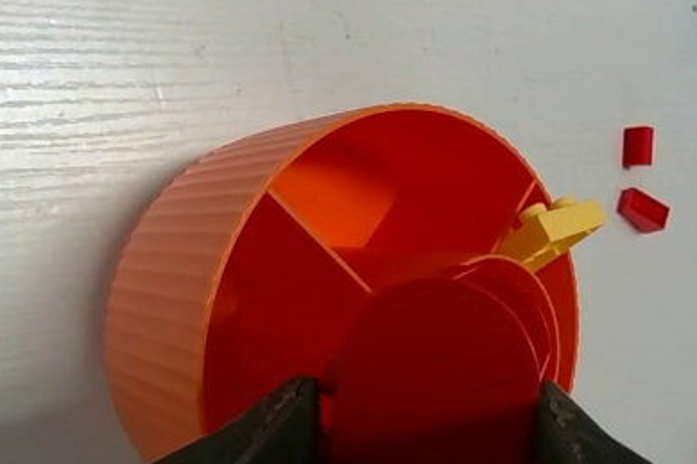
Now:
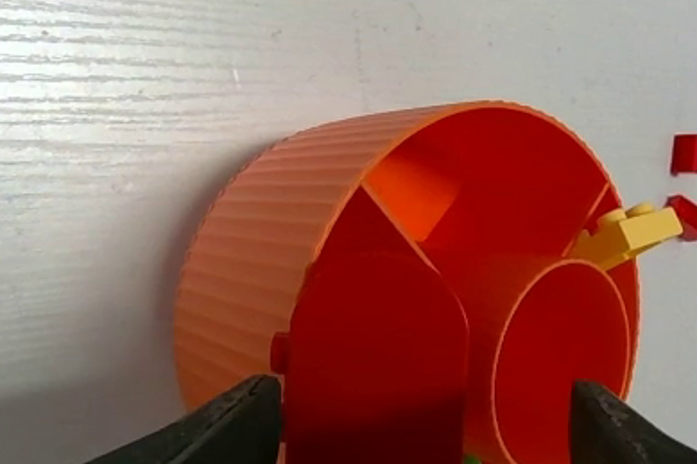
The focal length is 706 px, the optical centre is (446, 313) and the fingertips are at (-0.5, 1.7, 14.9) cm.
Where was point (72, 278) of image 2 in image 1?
[0, 304]
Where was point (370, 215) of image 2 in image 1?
[281, 223]
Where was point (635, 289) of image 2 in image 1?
[571, 283]
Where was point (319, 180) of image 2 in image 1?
[228, 190]
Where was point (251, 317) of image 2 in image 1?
[165, 331]
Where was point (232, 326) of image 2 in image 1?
[153, 343]
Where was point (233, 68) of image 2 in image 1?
[157, 87]
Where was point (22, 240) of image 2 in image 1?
out of view
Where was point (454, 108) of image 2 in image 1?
[363, 112]
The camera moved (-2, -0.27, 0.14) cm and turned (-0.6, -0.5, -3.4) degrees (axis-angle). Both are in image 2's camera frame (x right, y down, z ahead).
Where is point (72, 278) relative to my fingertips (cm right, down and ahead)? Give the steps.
In image 1: (0, 304)
Lens distortion: small
Without the rotation = (0, 304) rotated by (0.6, 0.5, 3.4) degrees = (10, 271)
Disparity in x = 10 - 72 = -62 px
Pixels from centre = 10 - 446 = -436 px
Depth = (focal length × move right - pixels from centre × move ahead) / disparity = (706 × (-2) - (-436) × 0.14) / (-62) = (-1412 - (-61.04)) / (-62) = -1350.96 / (-62) = 21.8 cm
Right of the camera ≈ -11.7 cm
Down from the camera ≈ -1.1 cm
Offset = (right, down, depth) - fingertips = (-11.7, -1.1, 21.8) - (-0.5, 1.7, 14.9) = (-11.2, -2.8, 6.9) cm
Would closing now pinch that exact spot? no
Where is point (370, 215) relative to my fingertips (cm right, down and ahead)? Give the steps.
In image 1: (281, 223)
Lens distortion: small
Without the rotation = (281, 223) rotated by (0.6, 0.5, 3.4) degrees = (293, 206)
Disparity in x = 293 - 370 = -77 px
Pixels from centre = 293 - 446 = -153 px
Depth = (focal length × move right - pixels from centre × move ahead) / disparity = (706 × (-2) - (-153) × 0.14) / (-77) = (-1412 - (-21.42)) / (-77) = -1390.58 / (-77) = 18.1 cm
Right of the camera = (x - centre x) × depth / focal length = (370 - 446) × 18.1 / 706 = -1.9 cm
Down from the camera = (y - centre y) × depth / focal length = (215 - 313) × 18.1 / 706 = -2.5 cm
Offset = (right, down, depth) - fingertips = (-1.9, -2.5, 18.1) - (-0.5, 1.7, 14.9) = (-1.4, -4.2, 3.2) cm
Would closing now pinch that exact spot? no
